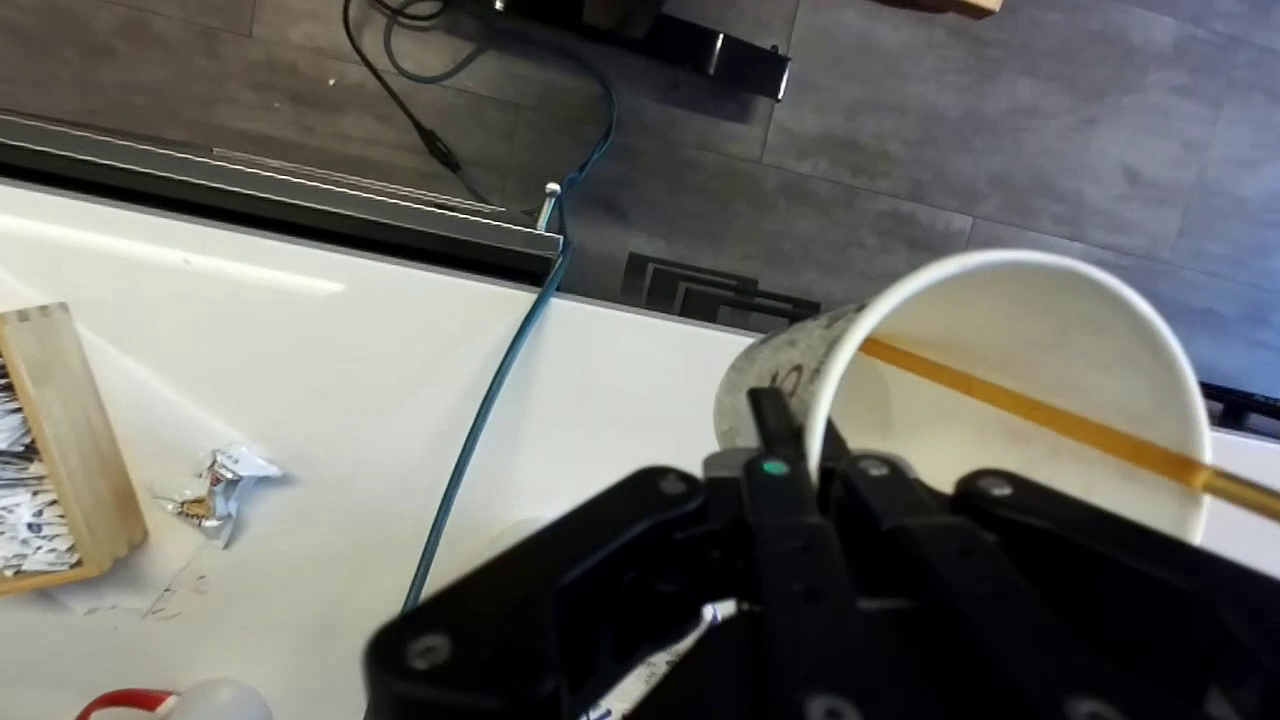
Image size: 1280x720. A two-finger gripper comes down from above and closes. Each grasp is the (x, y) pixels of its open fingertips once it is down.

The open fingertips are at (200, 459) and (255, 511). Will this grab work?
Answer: Yes

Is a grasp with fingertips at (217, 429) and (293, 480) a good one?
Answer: Yes

